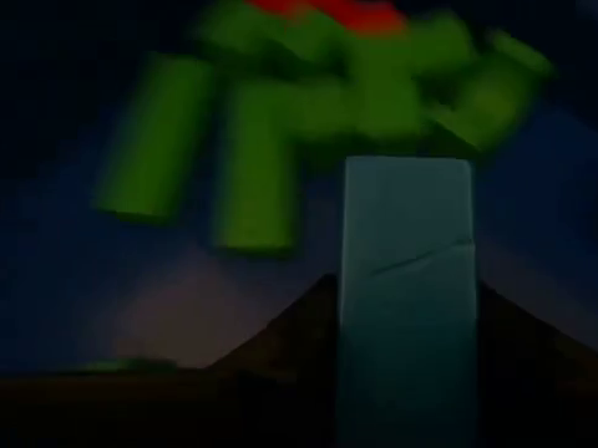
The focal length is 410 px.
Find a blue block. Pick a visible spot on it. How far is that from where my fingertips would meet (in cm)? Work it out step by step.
Where the fingertips would meet: at (396, 295), depth ≈ 10.9 cm
Blue block: at (408, 275), depth ≈ 8.5 cm
Ahead = object depth - fingertip depth = 8.5 - 10.9 = -2.4 cm
Right of the fingertips ≈ 0.0 cm
Down from the fingertips ≈ -0.8 cm
Distance = √(ahead² + right² + down²) = √((-2.4)² + 0.0² + (-0.8)²) = 2.5 cm
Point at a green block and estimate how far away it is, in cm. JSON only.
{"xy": [150, 169], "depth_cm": 18.7}
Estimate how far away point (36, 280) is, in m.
0.185
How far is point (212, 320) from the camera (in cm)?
17.9
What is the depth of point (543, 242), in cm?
18.8
